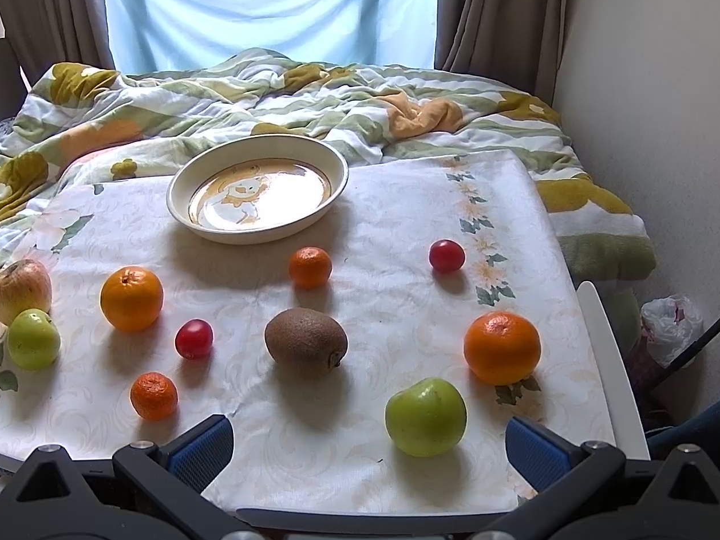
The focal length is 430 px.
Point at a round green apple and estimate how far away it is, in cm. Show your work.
Location: (425, 416)
Opposite edges: (391, 438), (463, 401)
Size in the image = √((463 - 391)² + (438 - 401)²) = 81 px
Physical size ≈ 5.0 cm
Distance = focal length × physical size / size in the image = 430 × 5.0 / 81 = 26.5 cm
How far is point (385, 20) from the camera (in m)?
1.301
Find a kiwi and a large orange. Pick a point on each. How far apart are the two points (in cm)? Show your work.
Kiwi: pixel (304, 341), depth ≈ 28.5 cm
Large orange: pixel (502, 346), depth ≈ 28.5 cm
Gap across the image ≈ 13.5 cm
Depth gap = 28.5 - 28.5 = 0.0 cm
Straight-line distance = √(gap across the image² + depth gap²) = √(13.5² + 0.0²) = 13.5 cm
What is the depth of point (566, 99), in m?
1.143
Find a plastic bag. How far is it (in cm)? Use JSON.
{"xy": [673, 323], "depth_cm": 67.4}
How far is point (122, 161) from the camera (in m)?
0.779
